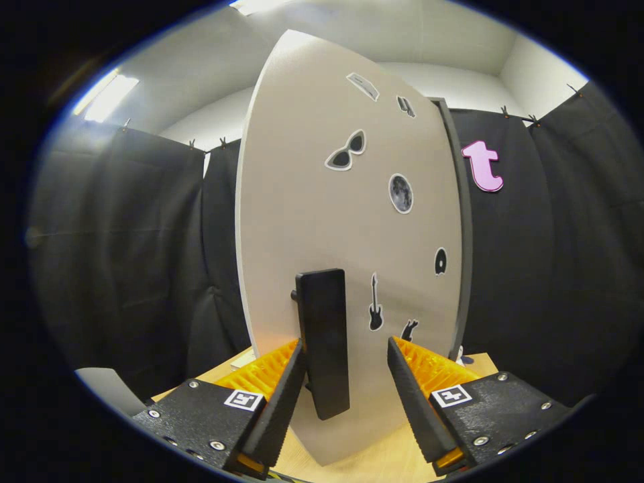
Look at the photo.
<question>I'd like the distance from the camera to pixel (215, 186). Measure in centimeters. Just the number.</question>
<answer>109.5</answer>
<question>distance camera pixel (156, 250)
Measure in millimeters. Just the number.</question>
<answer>849</answer>
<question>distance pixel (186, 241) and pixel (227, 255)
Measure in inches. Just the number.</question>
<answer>10.2</answer>
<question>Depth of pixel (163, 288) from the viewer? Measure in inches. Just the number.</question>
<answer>33.4</answer>
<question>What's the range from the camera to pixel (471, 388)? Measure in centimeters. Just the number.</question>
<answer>5.3</answer>
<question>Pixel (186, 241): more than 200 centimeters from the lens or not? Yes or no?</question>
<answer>No.</answer>
